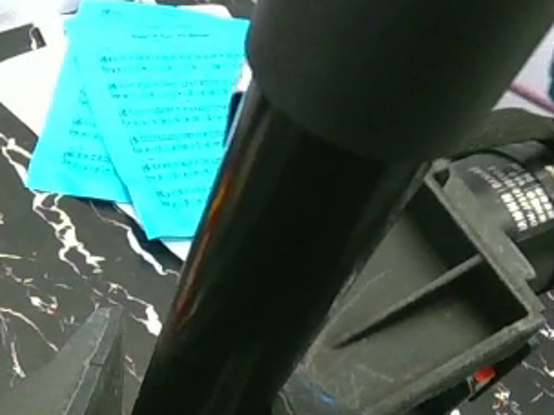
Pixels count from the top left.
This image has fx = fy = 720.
Q: Measured from the camera, is the spot at pixel (451, 394) farther than the spot at pixel (314, 97)? Reply YES or NO.
A: YES.
Q: Is the spot at pixel (345, 224) less than 20 cm from the camera? Reply YES or NO.
A: YES.
Q: Estimate the distance between the camera and the spot at pixel (489, 235).
A: 23.1 cm.
Q: Estimate the true distance between the spot at pixel (451, 394) and the spot at pixel (4, 57).
A: 55.6 cm.
